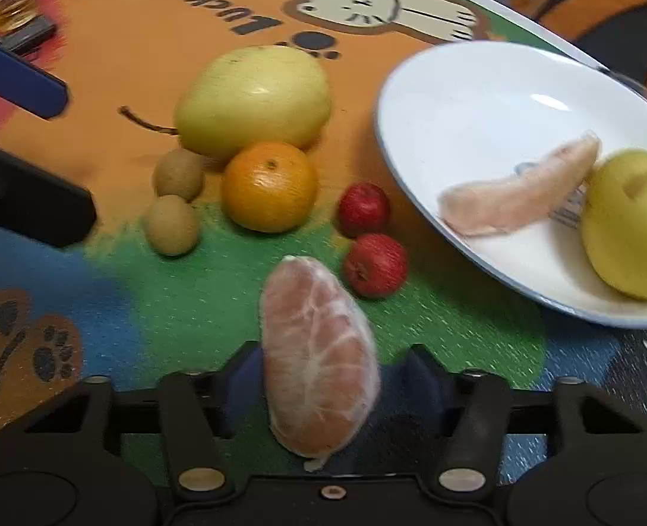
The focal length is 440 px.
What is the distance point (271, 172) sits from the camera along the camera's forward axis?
0.182m

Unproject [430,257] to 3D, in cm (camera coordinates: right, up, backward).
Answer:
(4.9, 0.2, -19.8)

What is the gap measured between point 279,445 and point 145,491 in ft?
0.316

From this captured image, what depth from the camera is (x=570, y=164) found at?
0.549 feet

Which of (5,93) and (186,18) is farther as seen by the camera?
(186,18)

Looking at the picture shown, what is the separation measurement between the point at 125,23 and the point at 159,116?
193 millimetres

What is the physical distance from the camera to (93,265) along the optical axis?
0.195 metres

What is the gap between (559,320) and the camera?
17.8 centimetres

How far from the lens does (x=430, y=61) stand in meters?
0.234

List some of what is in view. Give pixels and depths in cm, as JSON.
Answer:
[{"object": "pomelo slice", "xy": [516, 195], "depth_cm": 16.5}, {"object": "table", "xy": [23, 328], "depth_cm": 17.3}, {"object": "peeled pomelo segment", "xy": [317, 358], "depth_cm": 13.7}]

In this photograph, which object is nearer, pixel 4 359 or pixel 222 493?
pixel 222 493

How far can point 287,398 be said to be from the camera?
0.446 feet

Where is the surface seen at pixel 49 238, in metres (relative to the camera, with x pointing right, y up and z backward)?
(-0.075, 0.006, -0.104)

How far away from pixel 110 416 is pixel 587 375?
17.9cm

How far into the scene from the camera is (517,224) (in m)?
0.179

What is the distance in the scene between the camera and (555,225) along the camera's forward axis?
0.202 metres

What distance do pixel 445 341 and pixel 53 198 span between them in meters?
0.150

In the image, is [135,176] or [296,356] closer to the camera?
[296,356]
